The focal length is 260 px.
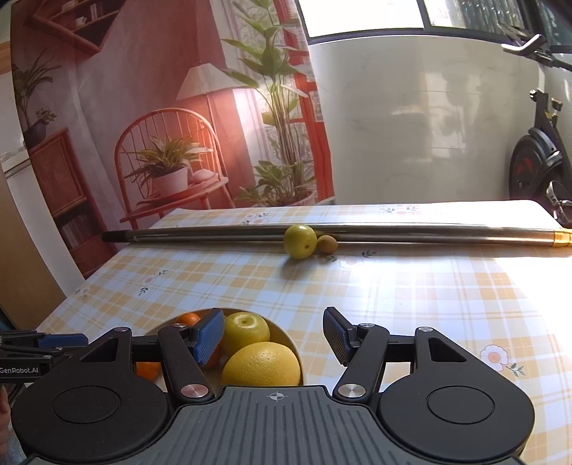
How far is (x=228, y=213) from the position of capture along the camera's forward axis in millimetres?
599

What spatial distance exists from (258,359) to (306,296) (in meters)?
0.140

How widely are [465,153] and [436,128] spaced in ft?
0.701

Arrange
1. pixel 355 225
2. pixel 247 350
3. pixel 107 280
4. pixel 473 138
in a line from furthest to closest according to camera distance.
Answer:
pixel 473 138 > pixel 107 280 > pixel 355 225 > pixel 247 350

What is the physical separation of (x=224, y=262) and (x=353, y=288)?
20.5 cm

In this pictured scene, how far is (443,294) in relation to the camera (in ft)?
0.819

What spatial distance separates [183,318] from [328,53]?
137.7cm

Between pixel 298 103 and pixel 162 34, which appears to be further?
pixel 298 103

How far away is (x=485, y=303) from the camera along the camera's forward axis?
0.712 feet

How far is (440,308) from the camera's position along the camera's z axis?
23.6cm

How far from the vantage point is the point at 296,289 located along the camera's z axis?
0.324 m

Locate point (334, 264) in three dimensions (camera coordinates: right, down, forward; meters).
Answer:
(0.081, 0.020, 0.347)

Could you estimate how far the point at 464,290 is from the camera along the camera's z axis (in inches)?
9.55

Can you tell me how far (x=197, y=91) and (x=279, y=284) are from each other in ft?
2.860

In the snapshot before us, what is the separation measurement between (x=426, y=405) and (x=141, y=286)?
0.441 metres

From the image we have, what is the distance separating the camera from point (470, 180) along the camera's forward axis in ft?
3.699

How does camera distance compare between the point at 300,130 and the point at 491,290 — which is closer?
the point at 491,290

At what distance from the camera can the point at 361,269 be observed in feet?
1.063

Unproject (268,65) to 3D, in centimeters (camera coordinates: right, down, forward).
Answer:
(-2.2, -75.7, 90.7)

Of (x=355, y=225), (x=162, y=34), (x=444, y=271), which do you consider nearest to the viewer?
(x=444, y=271)

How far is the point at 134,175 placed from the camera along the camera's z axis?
2.916 feet

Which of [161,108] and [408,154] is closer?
[161,108]

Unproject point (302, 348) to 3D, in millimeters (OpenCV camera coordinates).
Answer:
(28, 95, 245)
